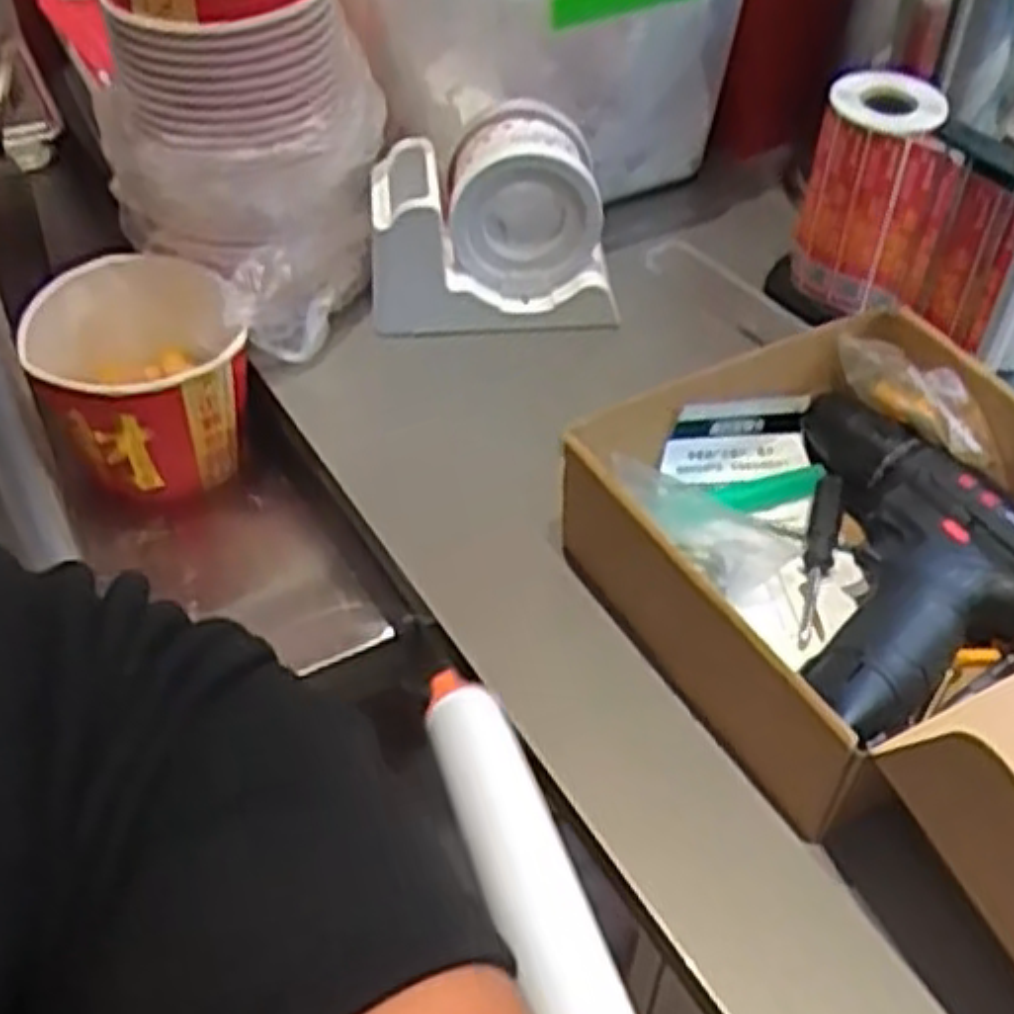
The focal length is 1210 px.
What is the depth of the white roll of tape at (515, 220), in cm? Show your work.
Opposite edges: (526, 101), (526, 315)
Physical size ~ 12.8 cm
Apparent size = 315 - 101 = 214 px
Depth = focal length * physical size / apparent size = 1210 * 12.8 / 214 = 72.4 cm
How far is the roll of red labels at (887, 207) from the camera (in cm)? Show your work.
Opposite edges: (902, 74), (839, 316)
Physical size ~ 14.7 cm
Apparent size = sqrt((902 - 839)**2 + (316 - 74)**2) = 250 px
Depth = focal length * physical size / apparent size = 1210 * 14.7 / 250 = 71.1 cm
